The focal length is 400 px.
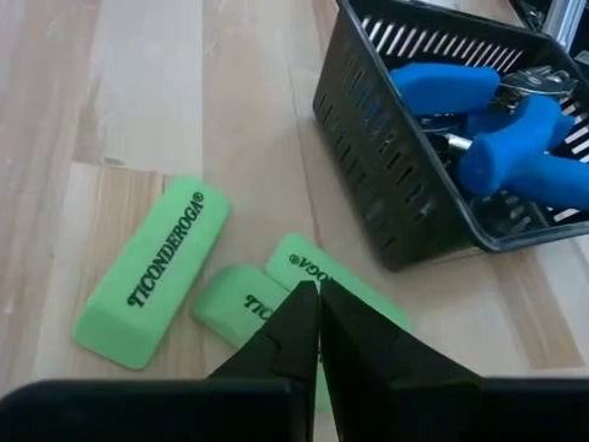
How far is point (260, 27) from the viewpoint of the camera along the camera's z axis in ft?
0.683

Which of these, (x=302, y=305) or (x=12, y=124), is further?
(x=12, y=124)

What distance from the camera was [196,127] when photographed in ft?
0.518

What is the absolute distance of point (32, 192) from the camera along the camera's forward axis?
0.118 m

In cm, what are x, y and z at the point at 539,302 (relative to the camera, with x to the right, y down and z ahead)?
(11.9, 4.0, 19.4)

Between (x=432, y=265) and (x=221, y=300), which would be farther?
(x=432, y=265)

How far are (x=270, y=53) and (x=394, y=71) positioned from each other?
72mm

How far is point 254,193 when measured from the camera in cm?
15.4

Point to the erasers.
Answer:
[344,276]

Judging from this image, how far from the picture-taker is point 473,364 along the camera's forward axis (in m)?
0.158

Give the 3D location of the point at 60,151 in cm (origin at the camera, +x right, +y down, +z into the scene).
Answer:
(-7.7, -2.3, 12.8)

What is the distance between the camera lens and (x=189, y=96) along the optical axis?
164 millimetres

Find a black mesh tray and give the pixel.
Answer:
(382, 210)

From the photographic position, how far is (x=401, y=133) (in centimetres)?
13.0

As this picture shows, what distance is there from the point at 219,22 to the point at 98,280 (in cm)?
14.3

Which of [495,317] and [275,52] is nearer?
[495,317]

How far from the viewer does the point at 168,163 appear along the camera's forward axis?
0.144m

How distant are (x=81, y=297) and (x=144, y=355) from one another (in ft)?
0.082

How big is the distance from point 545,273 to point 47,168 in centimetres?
23.0
